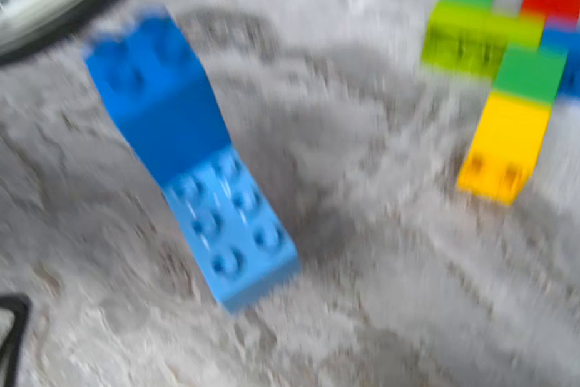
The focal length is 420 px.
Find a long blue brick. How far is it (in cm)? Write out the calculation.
Location: (243, 247)
Edge pixels: (192, 253), (269, 206)
Size in the image = √((269 - 192)² + (253 - 206)²) = 90 px
Real size ≈ 3.1 cm
Depth = focal length × real size / size in the image = 420 × 3.1 / 90 = 14.5 cm
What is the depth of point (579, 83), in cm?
24.6
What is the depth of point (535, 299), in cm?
21.8
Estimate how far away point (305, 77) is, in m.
0.297
